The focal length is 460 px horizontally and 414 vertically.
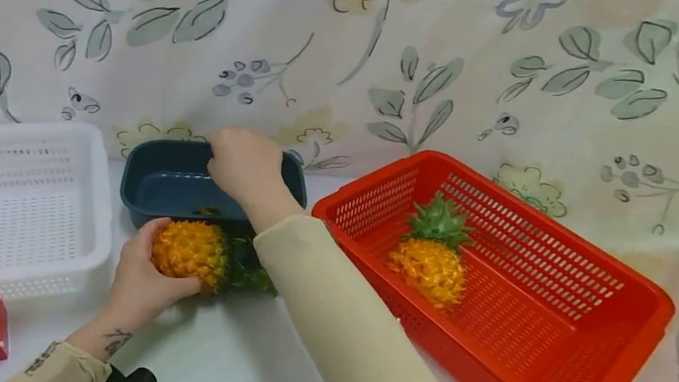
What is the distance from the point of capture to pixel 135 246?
1.480ft

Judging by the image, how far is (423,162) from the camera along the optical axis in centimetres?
69.2

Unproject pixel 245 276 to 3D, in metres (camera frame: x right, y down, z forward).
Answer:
(-0.106, 0.108, 0.513)

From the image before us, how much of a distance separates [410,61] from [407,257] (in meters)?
0.27

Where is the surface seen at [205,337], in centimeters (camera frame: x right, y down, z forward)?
(-14.9, 18.3, 49.5)

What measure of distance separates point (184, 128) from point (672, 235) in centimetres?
61.5

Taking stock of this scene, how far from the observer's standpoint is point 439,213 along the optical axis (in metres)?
0.64

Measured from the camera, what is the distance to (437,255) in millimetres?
556

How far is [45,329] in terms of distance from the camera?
450mm

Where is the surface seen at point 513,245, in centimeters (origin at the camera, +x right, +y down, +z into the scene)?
(22.9, 8.2, 66.9)

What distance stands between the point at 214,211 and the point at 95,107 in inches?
8.69

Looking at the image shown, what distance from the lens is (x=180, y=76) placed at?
0.56 m

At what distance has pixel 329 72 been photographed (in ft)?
1.98

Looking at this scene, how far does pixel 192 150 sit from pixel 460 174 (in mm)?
390

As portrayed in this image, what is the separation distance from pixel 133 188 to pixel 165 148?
0.09 meters

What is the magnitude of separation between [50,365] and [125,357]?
0.402ft

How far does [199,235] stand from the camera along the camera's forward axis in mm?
493

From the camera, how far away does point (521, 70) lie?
69.2 centimetres
